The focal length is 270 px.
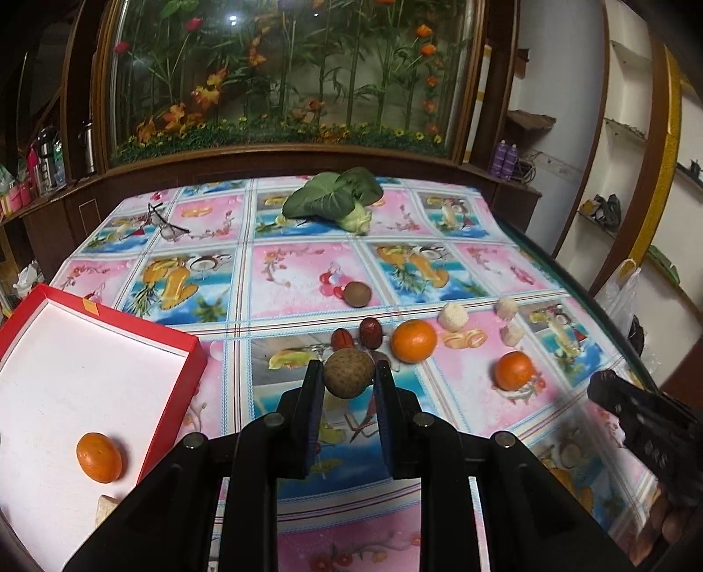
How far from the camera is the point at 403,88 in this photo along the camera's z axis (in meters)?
0.972

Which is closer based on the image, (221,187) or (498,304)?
(498,304)

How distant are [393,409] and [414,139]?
4.369 ft

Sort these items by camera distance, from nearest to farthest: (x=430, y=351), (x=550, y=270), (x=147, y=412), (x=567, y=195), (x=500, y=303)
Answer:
(x=147, y=412) < (x=430, y=351) < (x=500, y=303) < (x=550, y=270) < (x=567, y=195)

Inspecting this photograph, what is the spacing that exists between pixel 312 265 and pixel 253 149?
0.917 metres

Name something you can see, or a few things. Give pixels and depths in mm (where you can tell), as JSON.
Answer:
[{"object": "round brown fruit", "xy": [349, 373], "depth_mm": 111}, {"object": "pale chunk", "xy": [105, 508]}]

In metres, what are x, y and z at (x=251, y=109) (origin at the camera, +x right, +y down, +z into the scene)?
(-0.406, -0.788, 0.886)

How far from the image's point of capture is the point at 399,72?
0.914 meters

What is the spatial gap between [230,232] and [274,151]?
2.687ft

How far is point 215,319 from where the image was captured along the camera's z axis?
0.209 metres

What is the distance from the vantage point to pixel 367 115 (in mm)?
1030

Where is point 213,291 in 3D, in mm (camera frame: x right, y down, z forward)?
(-128, -6, 236)

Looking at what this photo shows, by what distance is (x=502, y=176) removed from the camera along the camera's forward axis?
1.148 m

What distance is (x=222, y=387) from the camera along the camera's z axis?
16.3cm

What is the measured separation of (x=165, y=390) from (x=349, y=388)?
131mm

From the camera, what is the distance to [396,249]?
0.337m

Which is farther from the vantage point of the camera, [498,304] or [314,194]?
[314,194]

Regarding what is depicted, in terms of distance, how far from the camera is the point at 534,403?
0.176m
